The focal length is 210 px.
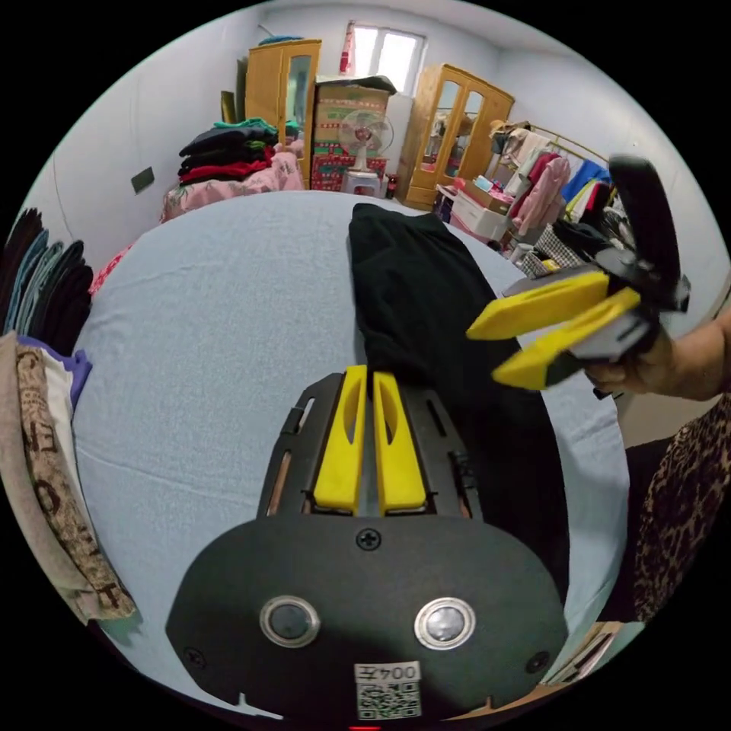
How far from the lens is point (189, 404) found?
6.33 inches

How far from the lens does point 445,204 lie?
6.429 ft

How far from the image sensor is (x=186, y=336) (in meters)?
0.191

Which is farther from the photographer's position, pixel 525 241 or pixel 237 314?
pixel 525 241

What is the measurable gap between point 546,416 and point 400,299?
226 millimetres

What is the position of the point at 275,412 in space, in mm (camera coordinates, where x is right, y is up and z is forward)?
(-80, -34, 173)

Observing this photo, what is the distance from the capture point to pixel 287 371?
192mm

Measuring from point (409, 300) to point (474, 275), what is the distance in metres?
0.151

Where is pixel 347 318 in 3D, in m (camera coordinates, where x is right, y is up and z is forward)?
(-0.022, 0.059, 0.229)

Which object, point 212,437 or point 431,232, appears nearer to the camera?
point 212,437

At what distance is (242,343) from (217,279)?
0.130 metres

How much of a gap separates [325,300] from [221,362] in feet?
0.437

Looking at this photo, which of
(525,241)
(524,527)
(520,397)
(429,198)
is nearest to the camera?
(524,527)

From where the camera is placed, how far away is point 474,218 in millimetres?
1569

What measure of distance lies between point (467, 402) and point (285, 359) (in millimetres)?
179

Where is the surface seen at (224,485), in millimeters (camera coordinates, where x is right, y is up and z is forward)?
(-118, -93, 138)

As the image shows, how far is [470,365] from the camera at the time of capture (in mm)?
210

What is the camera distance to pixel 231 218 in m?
0.317

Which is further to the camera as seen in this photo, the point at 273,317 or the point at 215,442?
the point at 273,317

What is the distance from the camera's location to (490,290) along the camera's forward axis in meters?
0.280

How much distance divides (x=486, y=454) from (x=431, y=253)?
0.285m

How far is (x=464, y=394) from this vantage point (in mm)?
194

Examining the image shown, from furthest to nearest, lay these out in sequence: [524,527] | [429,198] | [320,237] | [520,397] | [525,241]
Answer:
[429,198]
[525,241]
[320,237]
[520,397]
[524,527]
